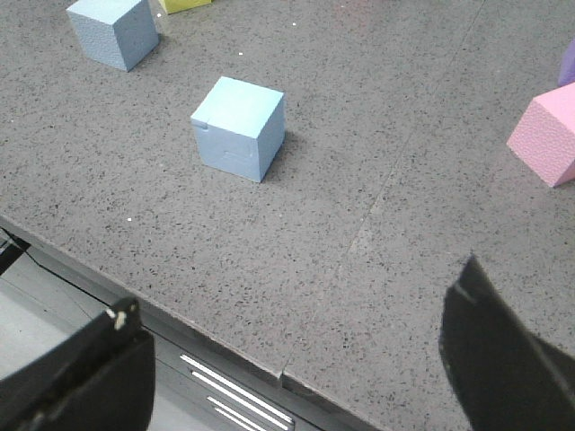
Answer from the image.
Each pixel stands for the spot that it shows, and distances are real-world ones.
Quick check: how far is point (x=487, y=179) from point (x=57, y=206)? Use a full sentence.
The vector from point (x=487, y=179) to point (x=57, y=206) has a length of 38.5 centimeters.

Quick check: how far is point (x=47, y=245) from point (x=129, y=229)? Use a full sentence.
The vector from point (x=47, y=245) to point (x=129, y=229) has a length of 7.0 centimeters.

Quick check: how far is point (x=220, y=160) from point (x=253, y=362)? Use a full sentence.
The vector from point (x=220, y=160) to point (x=253, y=362) has a length of 17.8 centimeters.

